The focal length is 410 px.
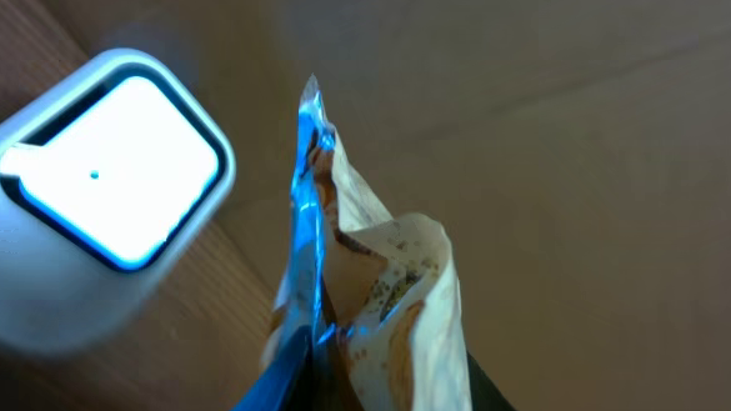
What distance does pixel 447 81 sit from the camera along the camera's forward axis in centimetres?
25.6

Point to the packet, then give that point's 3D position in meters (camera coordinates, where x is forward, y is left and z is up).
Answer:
[385, 280], at (0.071, -0.004, -0.013)

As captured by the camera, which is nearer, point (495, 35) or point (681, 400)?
point (495, 35)

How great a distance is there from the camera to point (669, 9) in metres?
0.214

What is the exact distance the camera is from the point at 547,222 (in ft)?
0.987

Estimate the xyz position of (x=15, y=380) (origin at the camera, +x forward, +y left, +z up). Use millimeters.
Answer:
(190, 162, -81)

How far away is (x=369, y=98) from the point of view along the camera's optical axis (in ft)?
0.885

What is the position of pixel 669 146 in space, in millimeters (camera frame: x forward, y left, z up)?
(254, -196, 38)

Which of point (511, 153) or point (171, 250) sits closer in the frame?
point (171, 250)

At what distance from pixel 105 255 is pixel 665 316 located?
0.403 metres

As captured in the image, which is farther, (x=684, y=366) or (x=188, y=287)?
(x=684, y=366)

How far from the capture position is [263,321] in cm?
34.7

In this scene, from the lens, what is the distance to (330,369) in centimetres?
7.4

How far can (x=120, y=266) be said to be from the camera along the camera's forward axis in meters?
0.182

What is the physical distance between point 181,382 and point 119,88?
18.5cm

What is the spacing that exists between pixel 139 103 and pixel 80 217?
59mm

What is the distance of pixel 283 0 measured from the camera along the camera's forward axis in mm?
244

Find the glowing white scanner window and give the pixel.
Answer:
[110, 174]

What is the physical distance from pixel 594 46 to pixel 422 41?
0.099 m
